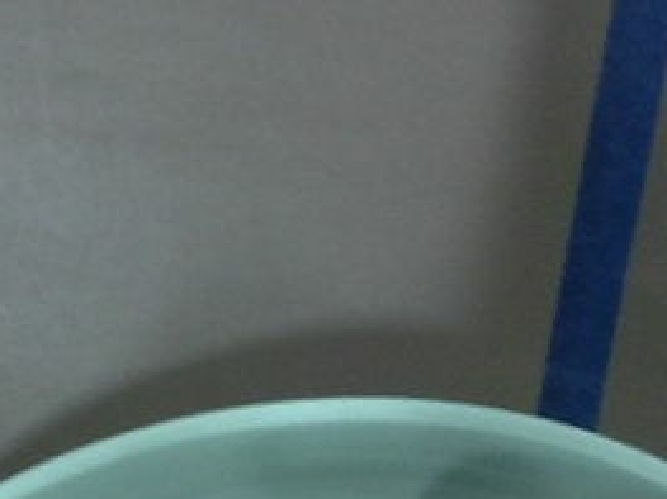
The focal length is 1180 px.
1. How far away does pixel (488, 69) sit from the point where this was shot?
I'd say 17.5 centimetres.
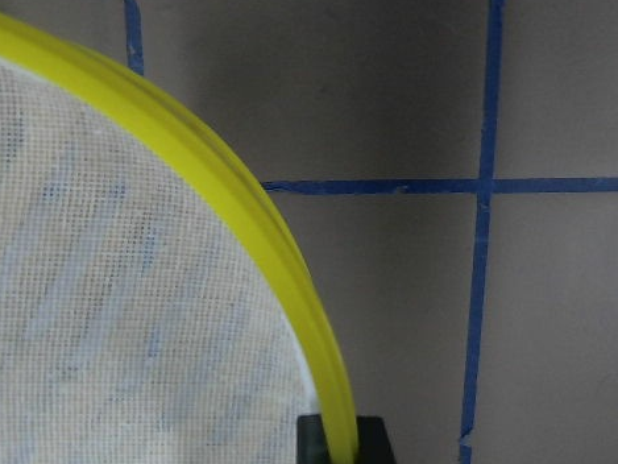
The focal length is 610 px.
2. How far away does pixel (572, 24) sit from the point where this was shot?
I'd say 40.8 centimetres.
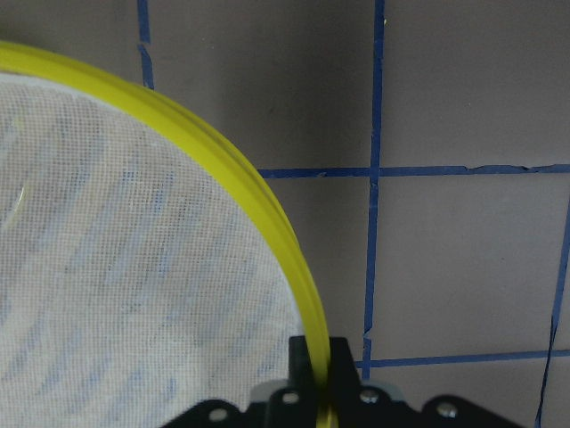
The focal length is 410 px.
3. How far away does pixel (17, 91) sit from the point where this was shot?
I'd say 12.8 centimetres.
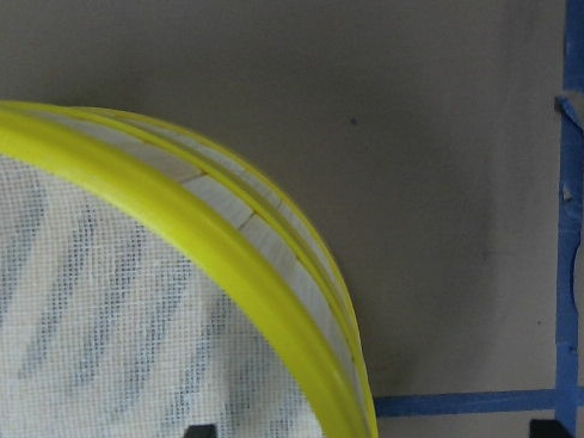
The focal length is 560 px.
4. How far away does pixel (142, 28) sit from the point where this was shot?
I'd say 22.5 centimetres.
